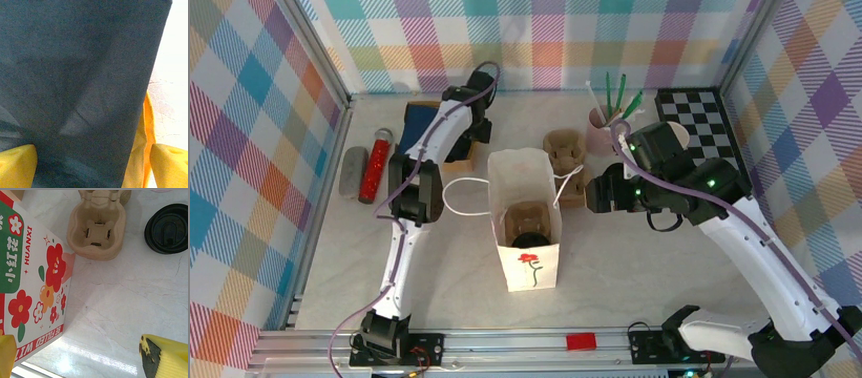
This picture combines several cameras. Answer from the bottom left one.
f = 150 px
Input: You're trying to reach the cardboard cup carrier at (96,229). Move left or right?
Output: right
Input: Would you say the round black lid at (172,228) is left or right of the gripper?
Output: right
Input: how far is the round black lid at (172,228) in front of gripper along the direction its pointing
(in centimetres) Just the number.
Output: 25
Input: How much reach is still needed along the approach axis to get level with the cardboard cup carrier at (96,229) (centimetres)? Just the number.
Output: 28
